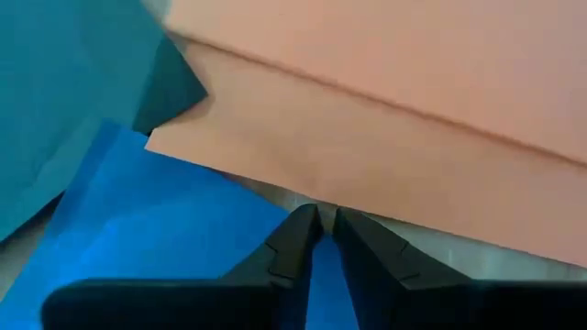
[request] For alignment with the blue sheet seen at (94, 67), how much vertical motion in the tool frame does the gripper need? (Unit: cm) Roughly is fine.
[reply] 5 up
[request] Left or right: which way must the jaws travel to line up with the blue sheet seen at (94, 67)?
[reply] left
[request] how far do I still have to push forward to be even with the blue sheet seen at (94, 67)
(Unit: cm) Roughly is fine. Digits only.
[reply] 2
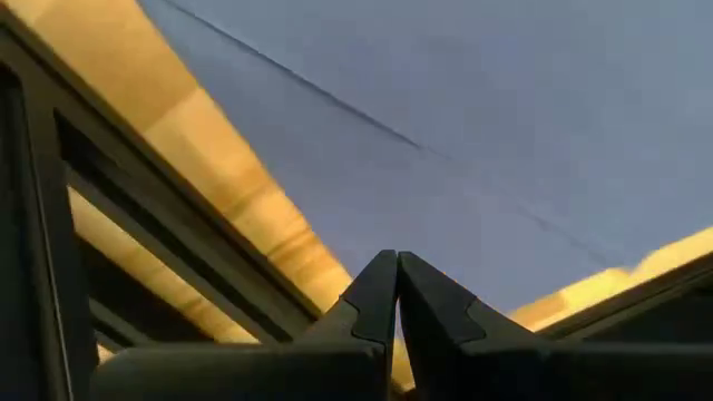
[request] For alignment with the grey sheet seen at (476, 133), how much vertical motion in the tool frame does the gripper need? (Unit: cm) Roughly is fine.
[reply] 3 up
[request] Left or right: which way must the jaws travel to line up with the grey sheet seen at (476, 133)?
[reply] right
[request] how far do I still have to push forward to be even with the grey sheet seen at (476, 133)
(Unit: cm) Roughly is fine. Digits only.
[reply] 4
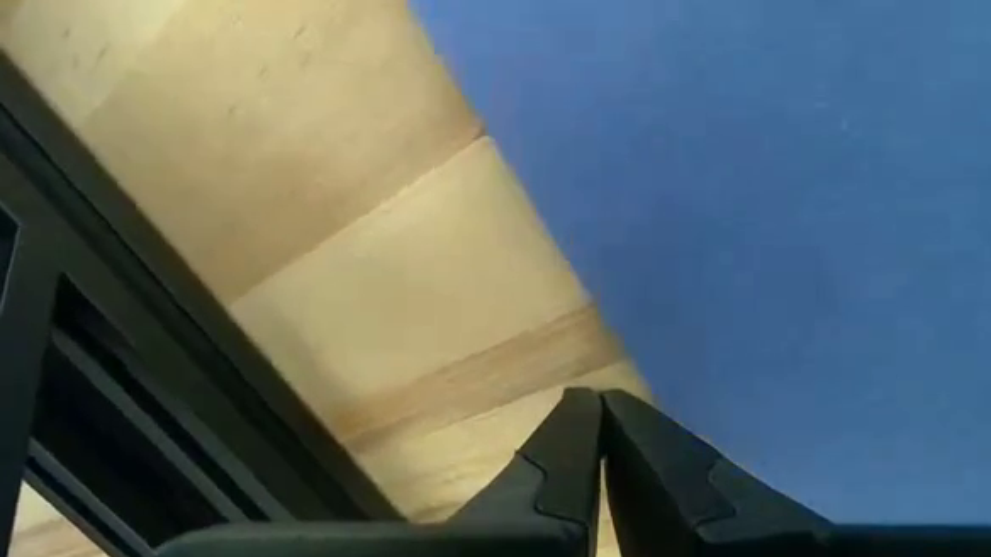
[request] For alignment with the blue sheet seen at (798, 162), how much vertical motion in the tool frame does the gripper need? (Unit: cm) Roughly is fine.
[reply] 5 up
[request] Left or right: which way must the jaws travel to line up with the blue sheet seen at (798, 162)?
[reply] right
